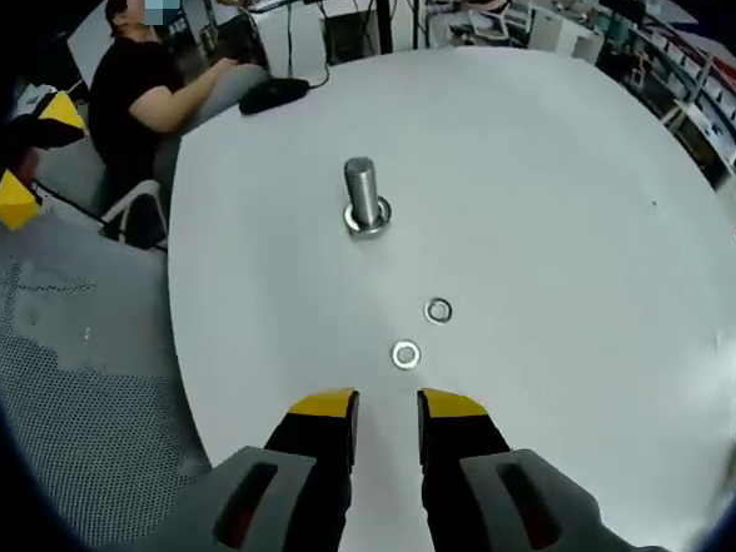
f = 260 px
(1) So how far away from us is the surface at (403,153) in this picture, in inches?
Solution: approximately 9.7 inches
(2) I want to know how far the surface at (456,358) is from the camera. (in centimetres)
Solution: approximately 16.6 centimetres
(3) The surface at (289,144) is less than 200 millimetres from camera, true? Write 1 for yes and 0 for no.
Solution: 0
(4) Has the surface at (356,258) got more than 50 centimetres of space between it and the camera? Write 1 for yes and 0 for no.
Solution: 0
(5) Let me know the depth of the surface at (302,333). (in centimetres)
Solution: approximately 18.4 centimetres
